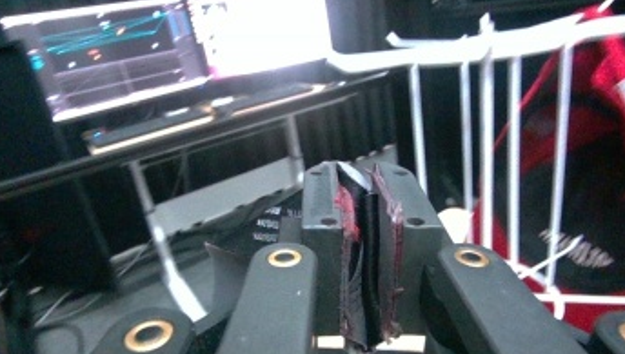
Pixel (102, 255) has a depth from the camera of 1.52 m.
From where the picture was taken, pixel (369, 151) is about 2.86 m away.
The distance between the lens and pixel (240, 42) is 1.68 m.
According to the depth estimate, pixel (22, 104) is 1.32 m from the camera.
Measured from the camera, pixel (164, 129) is 1.39 m away.
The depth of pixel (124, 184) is 2.01 m.
